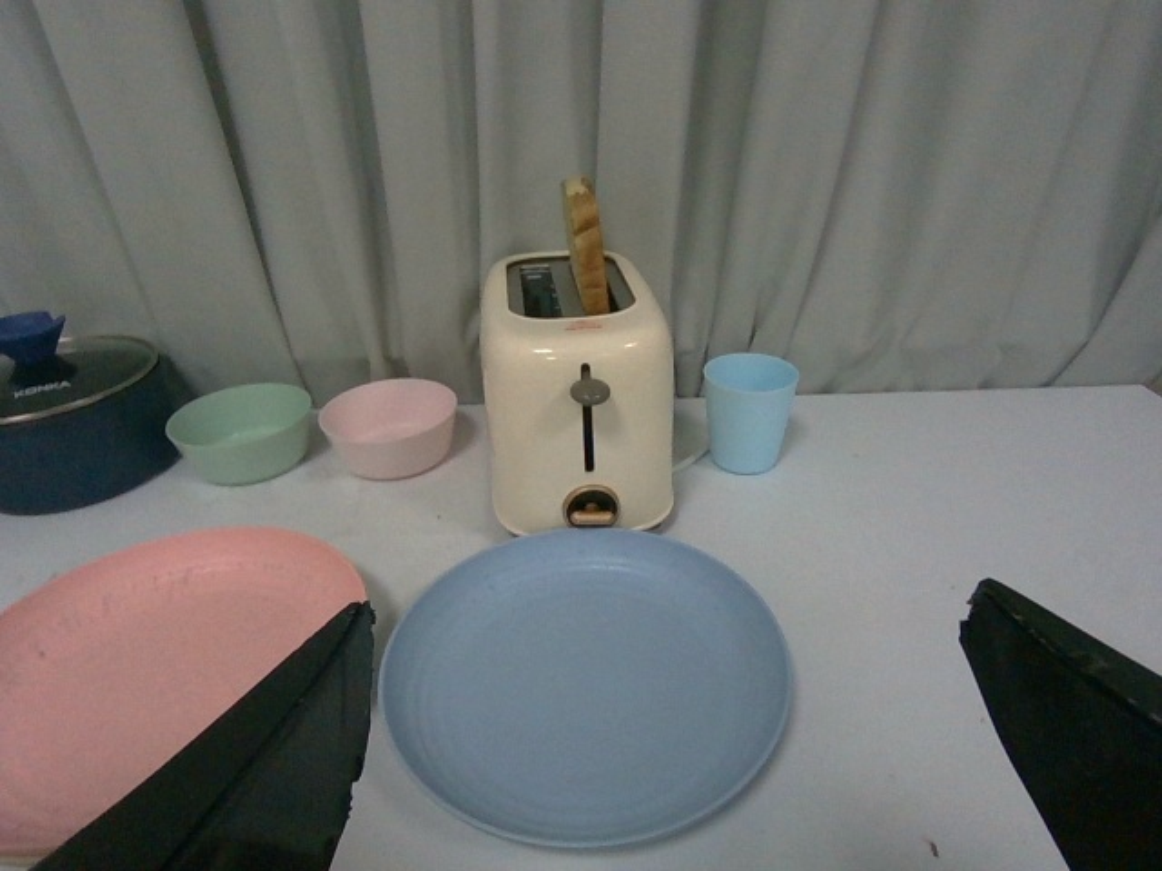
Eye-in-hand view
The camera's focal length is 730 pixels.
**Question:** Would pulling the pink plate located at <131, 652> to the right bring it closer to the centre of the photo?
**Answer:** yes

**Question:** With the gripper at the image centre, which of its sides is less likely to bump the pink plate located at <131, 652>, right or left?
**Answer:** right

